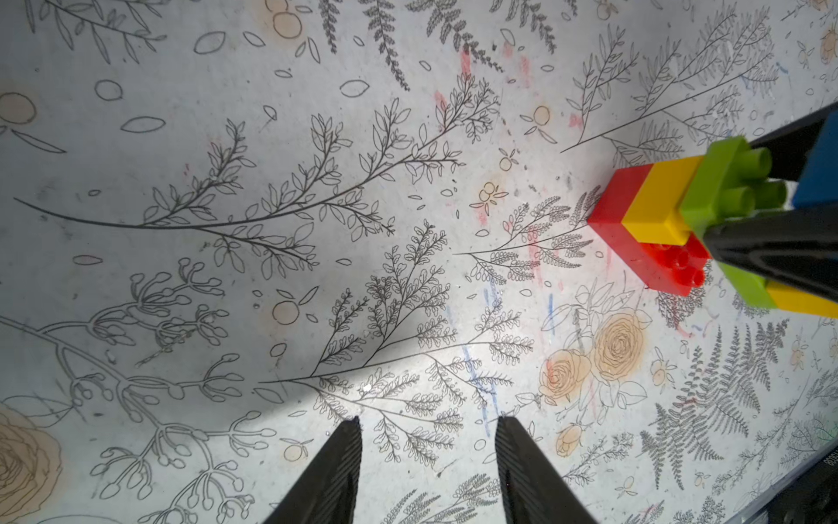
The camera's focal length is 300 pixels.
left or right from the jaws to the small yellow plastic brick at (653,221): right
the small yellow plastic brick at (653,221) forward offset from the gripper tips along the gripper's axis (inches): 2.0
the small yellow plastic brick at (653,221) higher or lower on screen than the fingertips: higher
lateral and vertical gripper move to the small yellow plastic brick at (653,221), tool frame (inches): right: 3.6 / up: 1.9
